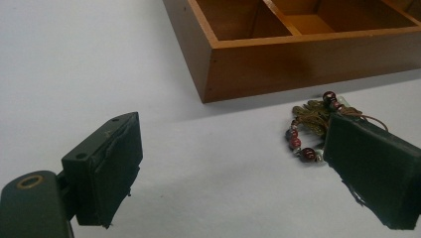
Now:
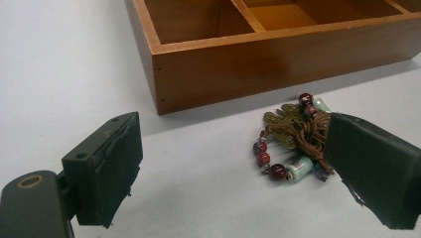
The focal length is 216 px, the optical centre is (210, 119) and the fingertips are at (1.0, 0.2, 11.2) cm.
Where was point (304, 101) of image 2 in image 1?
[328, 98]
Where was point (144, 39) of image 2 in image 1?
[203, 36]
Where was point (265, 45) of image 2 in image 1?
[300, 46]
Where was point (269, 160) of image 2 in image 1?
[300, 144]
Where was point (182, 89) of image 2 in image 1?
[227, 81]
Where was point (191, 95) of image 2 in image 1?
[233, 87]
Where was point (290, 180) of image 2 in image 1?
[318, 162]
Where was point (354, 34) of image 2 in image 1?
[375, 41]
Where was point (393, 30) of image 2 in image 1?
[409, 40]
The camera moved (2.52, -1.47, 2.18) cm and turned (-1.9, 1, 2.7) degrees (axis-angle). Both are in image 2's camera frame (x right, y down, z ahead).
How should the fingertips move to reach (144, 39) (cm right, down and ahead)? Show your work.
Same point in image 1: (203, 36)
Lens distortion: small
Without the rotation = (203, 36) rotated by (1.9, -1, -2.7) degrees = (195, 28)
Disparity in x = 195 − 144 = 51 px
Pixels from centre = 195 − 210 = -15 px
Depth = (focal length × move right − pixels from centre × move ahead) ÷ disparity = (216 × 2.52 − (-15) × 2.18) ÷ 51 = (544.32 − (-32.7)) ÷ 51 = 577.02 ÷ 51 = 11.3 cm
Right of the camera = (x − centre x) × depth ÷ focal length = (144 − 210) × 11.3 ÷ 216 = -3.5 cm
Down from the camera = (y − centre y) × depth ÷ focal length = (39 − 119) × 11.3 ÷ 216 = -4.2 cm
Offset = (right, down, depth) − fingertips = (-3.5, -4.2, 11.3) − (1.0, 0.2, 11.2) = (-4.5, -4.4, 0.1) cm
Between the fingers? no
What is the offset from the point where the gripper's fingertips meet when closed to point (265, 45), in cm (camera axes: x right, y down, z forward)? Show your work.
Same point in image 1: (300, 46)
Lens distortion: small
Without the rotation = (300, 46) rotated by (1.9, -1, -2.7) degrees = (293, 34)
Disparity in x = 293 − 265 = 28 px
Pixels from centre = 293 − 210 = 83 px
Depth = (focal length × move right − pixels from centre × move ahead) ÷ disparity = (216 × 2.52 − 83 × 2.18) ÷ 28 = (544.32 − 180.94) ÷ 28 = 363.38 ÷ 28 = 13.0 cm
Right of the camera = (x − centre x) × depth ÷ focal length = (265 − 210) × 13.0 ÷ 216 = 3.3 cm
Down from the camera = (y − centre y) × depth ÷ focal length = (45 − 119) × 13.0 ÷ 216 = -4.5 cm
Offset = (right, down, depth) − fingertips = (3.3, -4.5, 13.0) − (1.0, 0.2, 11.2) = (2.3, -4.7, 1.8) cm
Between the fingers? no
